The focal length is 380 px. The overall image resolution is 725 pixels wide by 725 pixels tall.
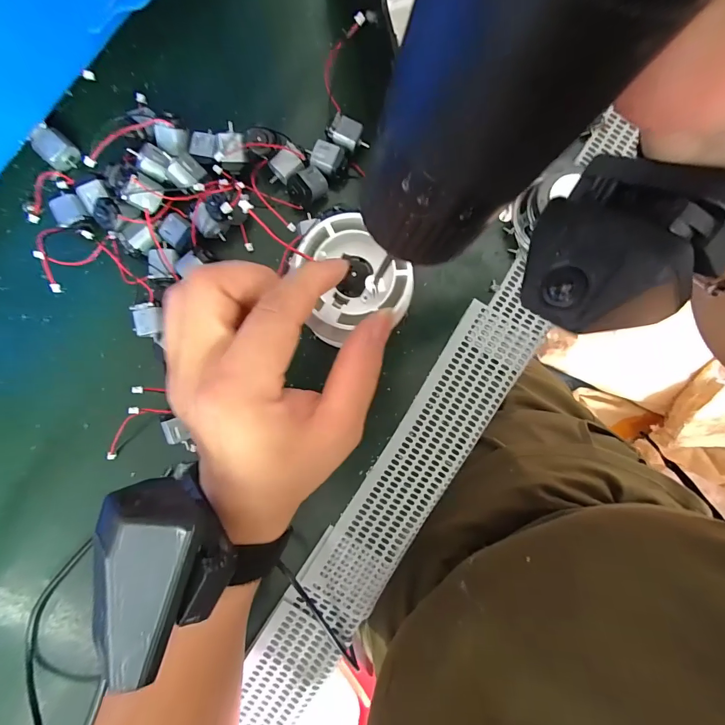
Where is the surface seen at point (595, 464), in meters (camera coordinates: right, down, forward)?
(0.197, 0.086, 0.320)

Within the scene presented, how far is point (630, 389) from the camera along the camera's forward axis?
34.14 inches

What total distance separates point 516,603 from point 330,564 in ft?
0.411

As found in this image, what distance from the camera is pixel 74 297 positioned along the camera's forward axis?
10.04 inches

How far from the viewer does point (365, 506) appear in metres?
0.260

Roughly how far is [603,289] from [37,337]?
31.8 centimetres

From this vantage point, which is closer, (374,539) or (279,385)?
(279,385)

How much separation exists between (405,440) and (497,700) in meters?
0.138

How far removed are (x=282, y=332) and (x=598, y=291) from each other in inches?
3.73

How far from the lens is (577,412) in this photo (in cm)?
42.7

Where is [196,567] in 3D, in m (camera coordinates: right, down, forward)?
(-0.061, 0.075, 0.139)

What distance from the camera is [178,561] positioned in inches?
5.26

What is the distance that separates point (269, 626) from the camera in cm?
25.4

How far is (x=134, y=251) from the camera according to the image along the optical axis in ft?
0.784

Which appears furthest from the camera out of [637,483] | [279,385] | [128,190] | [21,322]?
[637,483]

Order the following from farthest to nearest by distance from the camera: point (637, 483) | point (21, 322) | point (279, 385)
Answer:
point (637, 483)
point (21, 322)
point (279, 385)

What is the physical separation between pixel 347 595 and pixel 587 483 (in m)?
0.207

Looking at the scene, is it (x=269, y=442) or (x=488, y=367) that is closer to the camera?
(x=269, y=442)

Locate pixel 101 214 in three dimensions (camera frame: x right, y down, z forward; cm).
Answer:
(-15.7, -8.9, 22.7)

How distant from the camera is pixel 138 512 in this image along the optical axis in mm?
127

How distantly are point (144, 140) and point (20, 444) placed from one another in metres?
0.215

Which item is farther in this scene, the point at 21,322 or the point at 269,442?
the point at 21,322

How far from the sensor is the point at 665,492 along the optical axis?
328 millimetres
